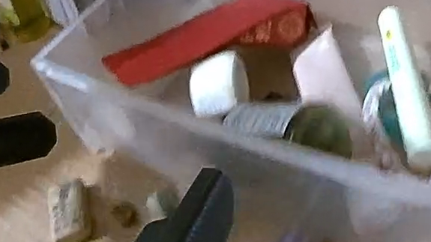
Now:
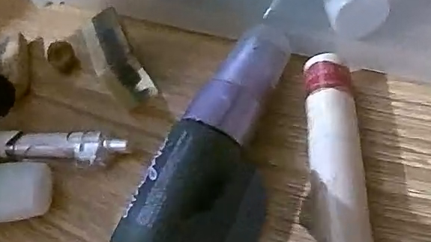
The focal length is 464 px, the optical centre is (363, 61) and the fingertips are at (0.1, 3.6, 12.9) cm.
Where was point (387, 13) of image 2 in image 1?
[397, 216]
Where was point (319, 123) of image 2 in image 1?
out of view
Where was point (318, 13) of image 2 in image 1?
[342, 211]
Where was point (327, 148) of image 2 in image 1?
out of view
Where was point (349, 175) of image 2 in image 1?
out of view
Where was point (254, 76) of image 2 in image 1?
out of view
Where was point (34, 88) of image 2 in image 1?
[96, 233]
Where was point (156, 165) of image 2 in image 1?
out of view
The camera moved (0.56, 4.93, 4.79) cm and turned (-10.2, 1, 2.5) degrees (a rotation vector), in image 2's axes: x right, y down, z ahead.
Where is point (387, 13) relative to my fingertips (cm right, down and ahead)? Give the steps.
Match in image 1: (397, 216)
Lens distortion: too large to triangulate
Depth by eye ≈ 13.4 cm
Right of the camera = (x - centre x) * depth / focal length = (387 - 363) * 13.4 / 464 = 0.7 cm
Down from the camera = (y - centre y) * depth / focal length = (13 - 61) * 13.4 / 464 = -1.4 cm
Offset = (right, down, depth) - fingertips = (0.7, -1.4, 13.4) - (0.1, 3.6, 12.9) = (0.6, -5.0, 0.5) cm
Would the fingertips close on that exact spot? no
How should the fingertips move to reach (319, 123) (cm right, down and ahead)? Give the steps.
Match in image 1: out of view, so can't triangulate
Depth by eye ≈ 13.7 cm
Right of the camera = (x - centre x) * depth / focal length = (319 - 363) * 13.7 / 464 = -1.3 cm
Down from the camera = (y - centre y) * depth / focal length = (123 - 61) * 13.7 / 464 = 1.8 cm
Offset = (right, down, depth) - fingertips = (-1.3, 1.8, 13.7) - (0.1, 3.6, 12.9) = (-1.4, -1.8, 0.8) cm
Would the fingertips close on that exact spot? maybe
